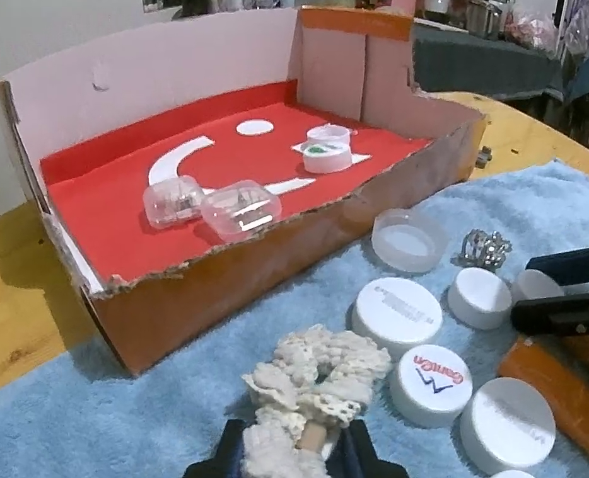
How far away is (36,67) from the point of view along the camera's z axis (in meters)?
0.208

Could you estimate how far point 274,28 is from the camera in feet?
1.081

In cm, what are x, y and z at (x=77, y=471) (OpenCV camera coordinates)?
(-8.0, 7.9, 10.5)

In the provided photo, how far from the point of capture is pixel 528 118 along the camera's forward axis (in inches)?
18.58

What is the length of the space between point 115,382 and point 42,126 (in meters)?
0.206

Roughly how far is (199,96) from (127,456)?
0.948ft

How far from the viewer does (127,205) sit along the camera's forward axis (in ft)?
0.759

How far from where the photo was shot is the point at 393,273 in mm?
187

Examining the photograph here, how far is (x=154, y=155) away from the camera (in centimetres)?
28.9

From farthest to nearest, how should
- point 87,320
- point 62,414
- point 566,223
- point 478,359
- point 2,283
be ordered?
point 566,223, point 2,283, point 87,320, point 478,359, point 62,414

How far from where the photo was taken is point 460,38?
2.757 feet

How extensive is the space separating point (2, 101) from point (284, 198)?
16.0cm

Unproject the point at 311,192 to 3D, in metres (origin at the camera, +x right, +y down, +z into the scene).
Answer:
(0.010, -0.027, 0.224)

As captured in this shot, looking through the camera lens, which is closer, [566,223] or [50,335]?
[50,335]

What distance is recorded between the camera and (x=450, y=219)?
225 millimetres

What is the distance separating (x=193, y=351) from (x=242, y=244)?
0.051m

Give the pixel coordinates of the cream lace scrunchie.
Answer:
(316,394)
